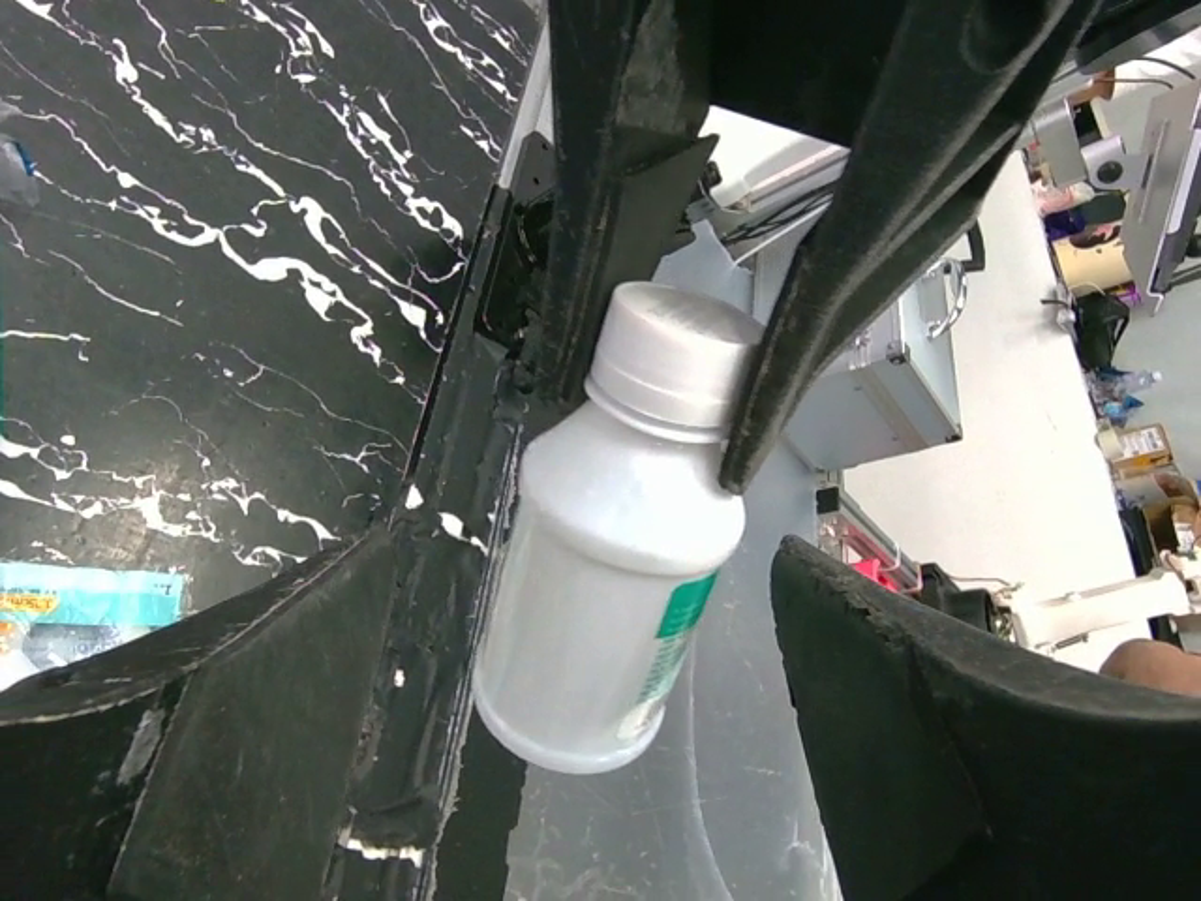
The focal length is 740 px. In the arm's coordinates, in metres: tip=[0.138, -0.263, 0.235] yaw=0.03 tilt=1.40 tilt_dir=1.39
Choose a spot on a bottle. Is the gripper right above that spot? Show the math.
Bottle: pixel (627, 524)
Where the gripper would land: (577, 549)
Gap right in the image ≈ -0.013 m, ignoring height (the point only appears right of the landing spot because of the viewpoint)
Gap up in the image ≈ -0.004 m
Image right, in the arm's axes = (cos(yaw), sin(yaw)) = (cos(0.03), sin(0.03)) = (1.000, 0.030)
Image up, in the arm's axes = (-sin(yaw), cos(yaw)) = (-0.030, 1.000)
Move = gap right × image right + gap up × image up = -0.013 × (1.000, 0.030) + (-0.004) × (-0.030, 1.000) = (-0.013, -0.004) m
Goal = tip + move = (0.138, -0.263) + (-0.013, -0.004) = (0.125, -0.267) m
Length of the move = √((-0.013)² + (-0.004)²) = 0.014 m
Lined up (within 0.02 m)? 0.014 < 0.02, so yes
